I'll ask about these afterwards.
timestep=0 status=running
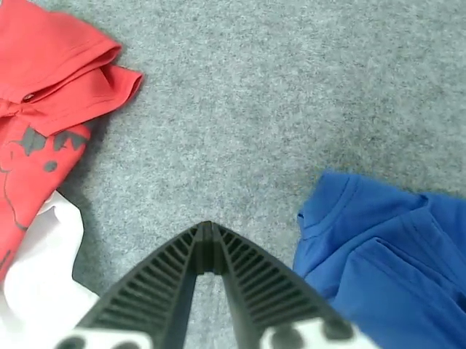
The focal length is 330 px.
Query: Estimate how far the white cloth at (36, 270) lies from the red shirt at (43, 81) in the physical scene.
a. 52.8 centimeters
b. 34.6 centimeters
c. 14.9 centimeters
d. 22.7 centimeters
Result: c
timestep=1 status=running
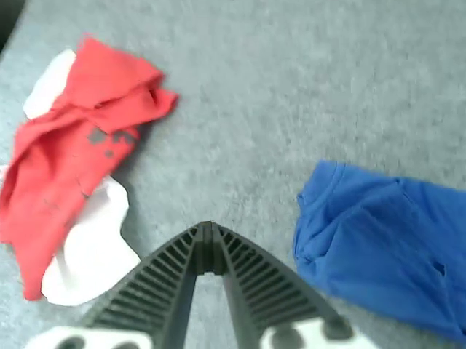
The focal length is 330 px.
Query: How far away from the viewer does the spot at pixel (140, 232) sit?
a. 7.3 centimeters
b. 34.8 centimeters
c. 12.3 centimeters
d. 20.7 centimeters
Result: b
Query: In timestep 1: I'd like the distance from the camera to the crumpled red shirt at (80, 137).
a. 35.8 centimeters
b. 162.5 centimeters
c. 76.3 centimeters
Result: a
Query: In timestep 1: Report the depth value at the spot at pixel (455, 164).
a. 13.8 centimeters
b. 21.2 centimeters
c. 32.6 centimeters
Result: c
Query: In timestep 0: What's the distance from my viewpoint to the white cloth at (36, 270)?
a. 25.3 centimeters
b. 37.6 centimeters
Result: a
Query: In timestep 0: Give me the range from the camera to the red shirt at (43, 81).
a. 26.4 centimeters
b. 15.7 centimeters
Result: a
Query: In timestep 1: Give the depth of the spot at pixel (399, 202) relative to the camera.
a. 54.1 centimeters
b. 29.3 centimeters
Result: b
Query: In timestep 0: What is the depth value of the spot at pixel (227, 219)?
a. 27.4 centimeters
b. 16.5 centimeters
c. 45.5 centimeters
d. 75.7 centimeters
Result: a
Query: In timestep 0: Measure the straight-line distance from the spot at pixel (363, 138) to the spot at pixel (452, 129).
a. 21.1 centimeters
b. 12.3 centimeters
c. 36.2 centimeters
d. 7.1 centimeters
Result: d
